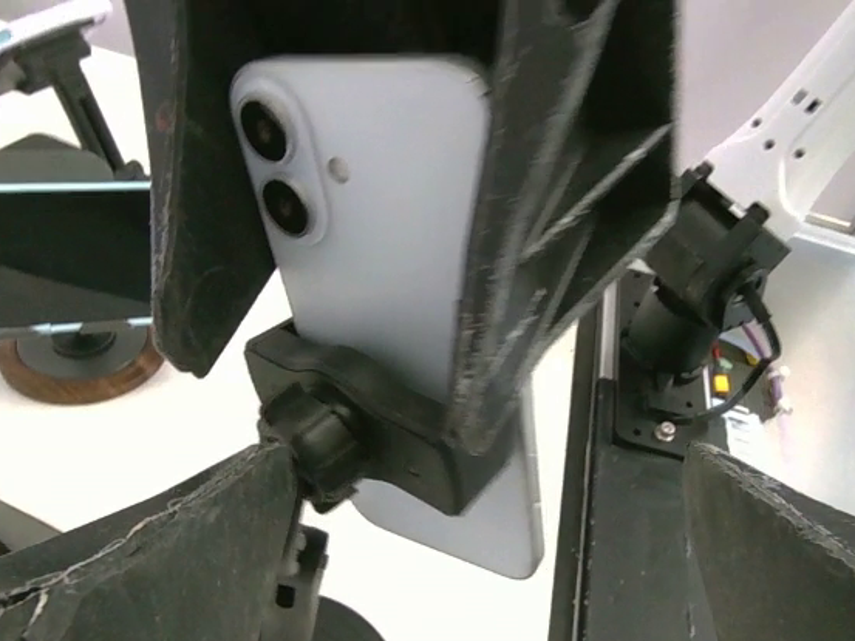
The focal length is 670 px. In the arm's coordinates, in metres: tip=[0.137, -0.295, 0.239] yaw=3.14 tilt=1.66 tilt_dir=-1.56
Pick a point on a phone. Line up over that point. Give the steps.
Phone: pixel (13, 261)
Spot straight below the gripper: (485, 459)
Error right in the image ≈ -0.217 m
Error up in the image ≈ 0.186 m
Image right, in the arm's axes = (cos(yaw), sin(yaw)) = (cos(3.14), sin(3.14)) = (-1.000, 0.002)
Image up, in the arm's axes = (-sin(yaw), cos(yaw)) = (-0.002, -1.000)
Move = error right * image right + error up * image up = -0.217 * (-1.000, 0.002) + 0.186 * (-0.002, -1.000) = (0.217, -0.186) m
Target = tip + move = (0.137, -0.295) + (0.217, -0.186) = (0.354, -0.481) m
Distance to move = sqrt(0.217^2 + (-0.186)^2) = 0.286 m
Lined up before the move (within 0.02 m)? 0.286 >= 0.02, so no
